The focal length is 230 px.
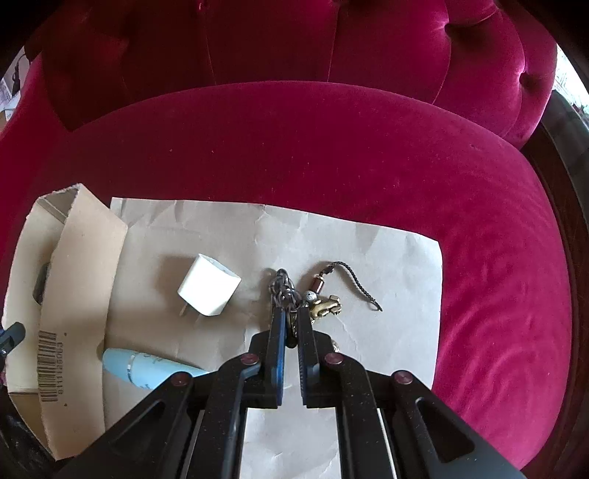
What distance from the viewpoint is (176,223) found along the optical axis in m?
0.163

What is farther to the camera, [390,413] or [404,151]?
[404,151]

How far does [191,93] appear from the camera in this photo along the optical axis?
0.808ft

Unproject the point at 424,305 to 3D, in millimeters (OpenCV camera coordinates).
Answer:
(95, 37, 141)

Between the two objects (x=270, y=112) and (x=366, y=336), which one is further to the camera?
(x=270, y=112)

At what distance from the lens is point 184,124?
21.3 cm

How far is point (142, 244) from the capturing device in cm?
15.9

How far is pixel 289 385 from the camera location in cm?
12.7

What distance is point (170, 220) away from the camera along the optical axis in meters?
0.164

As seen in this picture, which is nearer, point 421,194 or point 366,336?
point 366,336

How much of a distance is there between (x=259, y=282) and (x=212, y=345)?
0.054 metres

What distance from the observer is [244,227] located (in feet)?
0.508

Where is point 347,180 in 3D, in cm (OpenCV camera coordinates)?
(4.6, -6.1, 17.8)

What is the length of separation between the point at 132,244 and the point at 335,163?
0.192m

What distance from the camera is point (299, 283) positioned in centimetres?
14.7

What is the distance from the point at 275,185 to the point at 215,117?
0.132 meters

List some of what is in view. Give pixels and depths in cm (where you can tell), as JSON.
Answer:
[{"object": "pale blue tube", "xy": [144, 367], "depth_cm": 11.1}, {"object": "white cube-shaped plug adapter", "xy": [208, 291], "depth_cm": 12.6}, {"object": "braided cord", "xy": [354, 276]}]

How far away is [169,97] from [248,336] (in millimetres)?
360
